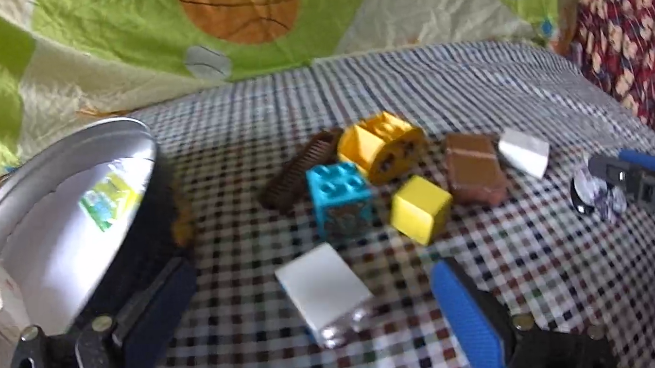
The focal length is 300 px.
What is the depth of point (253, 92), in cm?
37.1
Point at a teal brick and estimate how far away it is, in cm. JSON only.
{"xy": [341, 200], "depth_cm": 16.4}
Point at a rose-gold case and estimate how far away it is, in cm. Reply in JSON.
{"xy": [474, 168], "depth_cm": 19.8}
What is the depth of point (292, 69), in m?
0.42
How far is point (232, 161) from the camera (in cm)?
26.8
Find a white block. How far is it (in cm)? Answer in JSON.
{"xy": [321, 282], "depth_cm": 13.3}
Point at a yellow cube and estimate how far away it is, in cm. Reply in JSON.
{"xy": [421, 209], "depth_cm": 16.2}
